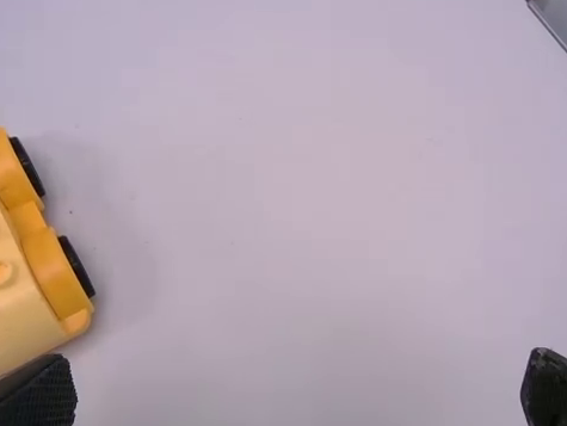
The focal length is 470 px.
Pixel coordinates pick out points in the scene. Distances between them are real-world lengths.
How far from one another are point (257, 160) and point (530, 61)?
20.9 cm

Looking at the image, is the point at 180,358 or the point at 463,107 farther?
the point at 463,107

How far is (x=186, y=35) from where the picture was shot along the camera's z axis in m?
0.254

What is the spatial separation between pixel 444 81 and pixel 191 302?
200mm

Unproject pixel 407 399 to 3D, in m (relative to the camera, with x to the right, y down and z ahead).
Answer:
(0.055, 0.083, 0.207)

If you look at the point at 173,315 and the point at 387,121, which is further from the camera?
the point at 387,121

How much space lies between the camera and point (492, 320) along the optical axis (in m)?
0.230

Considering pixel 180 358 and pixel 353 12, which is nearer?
pixel 180 358

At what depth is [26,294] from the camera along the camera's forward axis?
0.499 ft

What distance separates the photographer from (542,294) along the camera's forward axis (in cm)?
24.2

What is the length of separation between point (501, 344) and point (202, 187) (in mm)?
164

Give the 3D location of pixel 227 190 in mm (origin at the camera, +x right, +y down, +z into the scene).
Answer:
(-27, -11, 226)

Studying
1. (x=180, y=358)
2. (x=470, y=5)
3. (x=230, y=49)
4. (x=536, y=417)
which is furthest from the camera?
(x=470, y=5)

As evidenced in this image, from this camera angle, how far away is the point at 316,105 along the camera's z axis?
25.6 cm

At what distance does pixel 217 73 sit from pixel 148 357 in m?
0.146

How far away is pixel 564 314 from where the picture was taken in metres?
0.240

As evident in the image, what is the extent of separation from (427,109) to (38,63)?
21.0 cm

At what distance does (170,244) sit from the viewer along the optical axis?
0.210 meters

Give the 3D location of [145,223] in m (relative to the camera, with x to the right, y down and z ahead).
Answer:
(-0.062, 0.005, 0.211)

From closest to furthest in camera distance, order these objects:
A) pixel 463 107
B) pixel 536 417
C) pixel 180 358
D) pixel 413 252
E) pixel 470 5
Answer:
pixel 536 417
pixel 180 358
pixel 413 252
pixel 463 107
pixel 470 5

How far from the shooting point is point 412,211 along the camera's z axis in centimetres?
24.3

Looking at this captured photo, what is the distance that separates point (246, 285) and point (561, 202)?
0.631 feet

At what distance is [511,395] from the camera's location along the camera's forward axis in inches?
8.57
